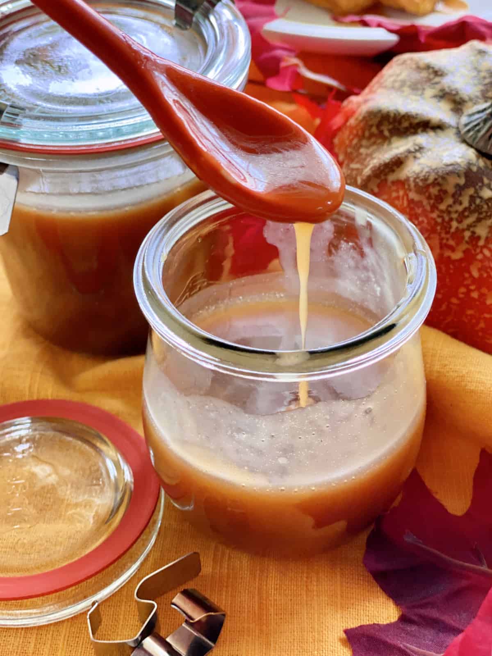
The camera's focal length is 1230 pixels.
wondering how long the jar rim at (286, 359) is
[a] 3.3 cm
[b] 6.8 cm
b
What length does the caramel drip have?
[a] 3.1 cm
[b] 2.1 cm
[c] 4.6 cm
c
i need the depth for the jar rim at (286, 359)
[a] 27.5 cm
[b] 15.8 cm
a
